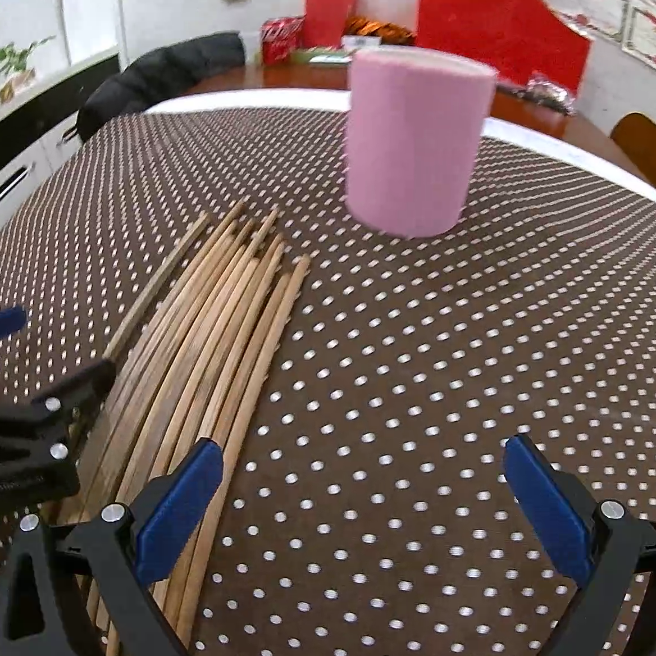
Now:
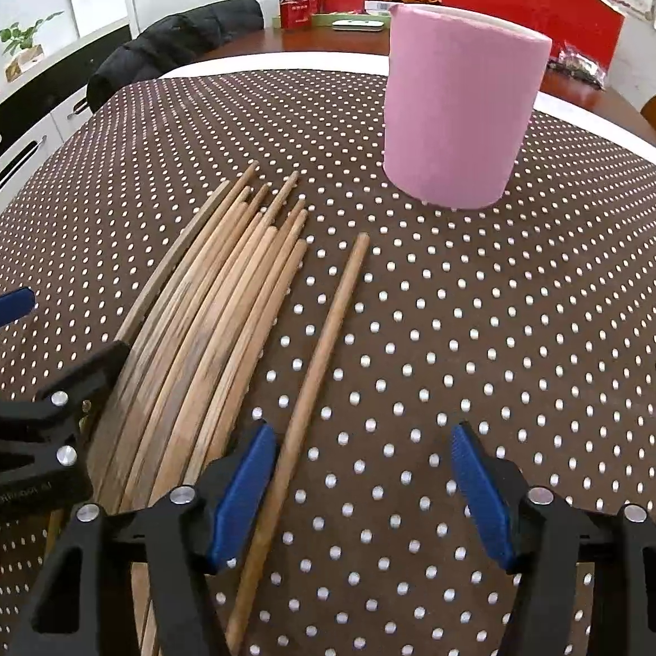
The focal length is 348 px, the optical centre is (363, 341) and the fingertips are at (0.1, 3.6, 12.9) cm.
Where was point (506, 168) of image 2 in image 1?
[458, 197]
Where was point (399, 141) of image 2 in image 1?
[358, 176]
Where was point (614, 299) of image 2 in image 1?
[566, 311]
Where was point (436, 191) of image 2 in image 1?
[391, 222]
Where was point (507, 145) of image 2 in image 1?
[457, 176]
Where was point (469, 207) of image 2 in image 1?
[424, 235]
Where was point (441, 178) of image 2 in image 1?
[396, 210]
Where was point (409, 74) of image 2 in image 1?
[365, 115]
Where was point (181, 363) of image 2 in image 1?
[170, 382]
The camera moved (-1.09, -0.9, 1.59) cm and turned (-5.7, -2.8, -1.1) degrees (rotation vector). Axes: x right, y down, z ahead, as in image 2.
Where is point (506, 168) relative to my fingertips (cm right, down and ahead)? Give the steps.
Same point in image 1: (458, 197)
Lens distortion: too large to triangulate
Depth by eye ≈ 16.7 cm
Right of the camera ≈ 8.1 cm
Down from the camera ≈ -9.8 cm
Offset = (right, down, depth) - fingertips = (8.1, -9.8, 16.7) - (0.1, 3.6, 12.9) = (8.0, -13.4, 3.8) cm
Between the fingers? no
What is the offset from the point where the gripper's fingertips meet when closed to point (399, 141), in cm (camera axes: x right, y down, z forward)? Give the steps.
Same point in image 1: (358, 176)
Lens distortion: too large to triangulate
Depth by eye ≈ 17.2 cm
Right of the camera ≈ 2.1 cm
Down from the camera ≈ -11.3 cm
Offset = (right, down, depth) - fingertips = (2.1, -11.3, 17.2) - (0.1, 3.6, 12.9) = (2.0, -14.9, 4.3) cm
Between the fingers? no
